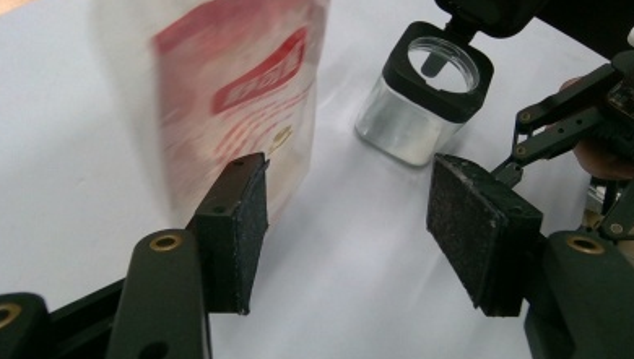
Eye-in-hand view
Input: What depth does the camera see the spot at pixel 143,18 at? Give it in centimetres. Just the number.
Output: 31.7
Input: What depth does the camera see the jar at 423,103 at? Give it in centimetres. Just the number.
Output: 24.5
Input: What depth does the camera see the spot at pixel 568,198 at? Give it in centimetres. Just the number.
Output: 33.6
Input: What depth does the camera see the spot at pixel 605,77 at? Give it in centimetres. Just the number.
Output: 20.3
Input: What depth does the camera see the spot at pixel 400,291 at? Give it in centimetres. Just the number.
Output: 25.5
Input: What depth does the camera see the spot at pixel 98,254 at? Give it in centimetres. Just the number.
Output: 21.8
